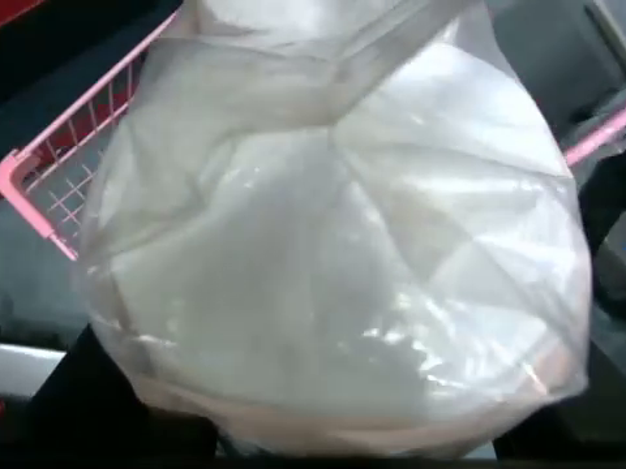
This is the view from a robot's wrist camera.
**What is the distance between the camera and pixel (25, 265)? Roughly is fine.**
100 cm

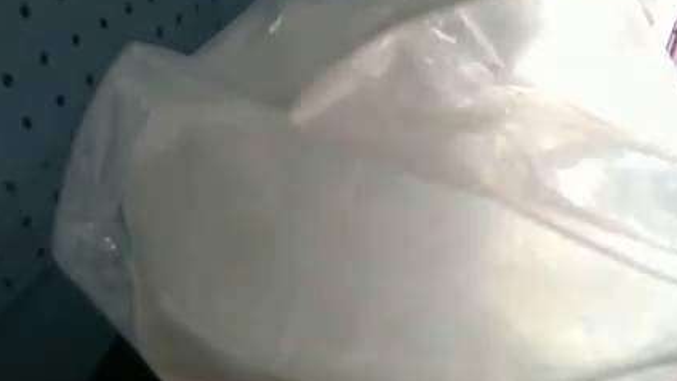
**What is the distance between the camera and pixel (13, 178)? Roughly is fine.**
28 cm

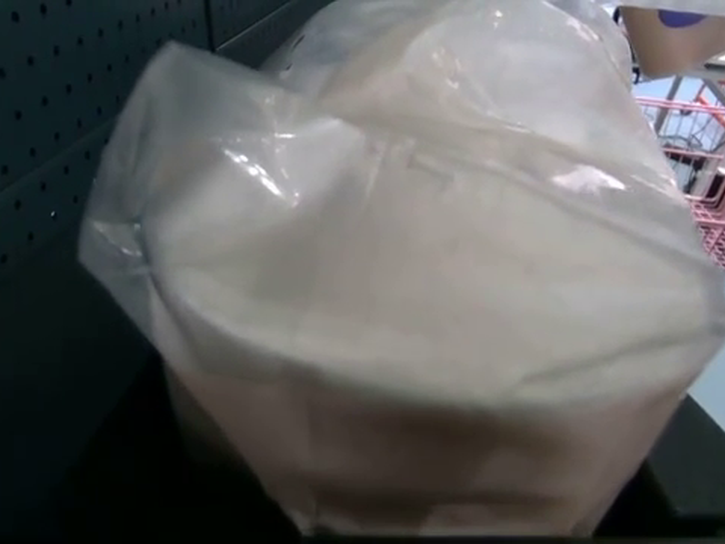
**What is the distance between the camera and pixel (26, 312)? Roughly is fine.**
29 cm

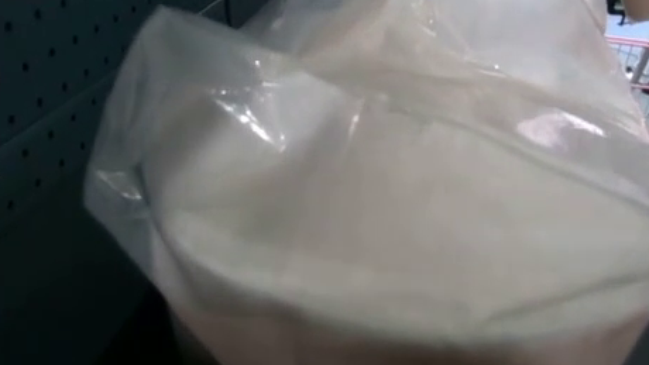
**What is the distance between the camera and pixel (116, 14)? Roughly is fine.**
39 cm

